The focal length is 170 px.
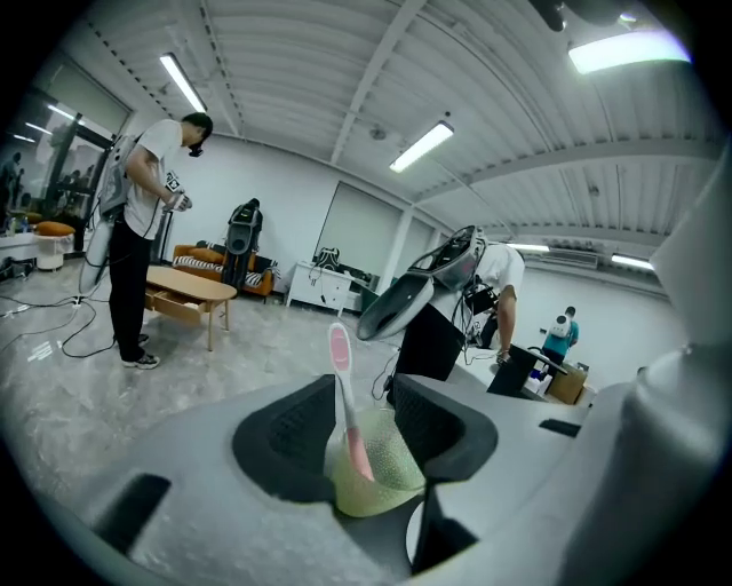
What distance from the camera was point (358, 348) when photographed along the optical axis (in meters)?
2.146

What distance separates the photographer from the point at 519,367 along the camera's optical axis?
7.62 inches

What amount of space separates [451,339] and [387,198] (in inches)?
140.01

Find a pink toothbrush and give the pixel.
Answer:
(343, 377)

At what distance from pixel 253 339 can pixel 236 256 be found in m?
1.331

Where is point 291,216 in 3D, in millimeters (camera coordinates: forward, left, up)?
(2910, 1400, 1388)

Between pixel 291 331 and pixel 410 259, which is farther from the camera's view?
pixel 410 259

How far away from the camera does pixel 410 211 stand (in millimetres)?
3677

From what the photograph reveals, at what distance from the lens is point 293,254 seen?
121.09 inches

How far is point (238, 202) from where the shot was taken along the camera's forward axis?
8.100ft

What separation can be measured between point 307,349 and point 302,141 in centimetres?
338.9

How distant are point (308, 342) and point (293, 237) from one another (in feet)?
6.869

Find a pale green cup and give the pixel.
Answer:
(383,482)

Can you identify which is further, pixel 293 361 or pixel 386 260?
pixel 386 260

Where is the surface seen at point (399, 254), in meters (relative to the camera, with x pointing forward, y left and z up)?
(3.821, -0.751, 0.838)

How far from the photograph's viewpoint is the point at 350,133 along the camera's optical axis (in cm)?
202.3

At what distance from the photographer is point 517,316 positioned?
11.645 ft

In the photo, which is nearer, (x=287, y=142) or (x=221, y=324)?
(x=221, y=324)

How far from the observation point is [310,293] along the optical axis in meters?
2.797
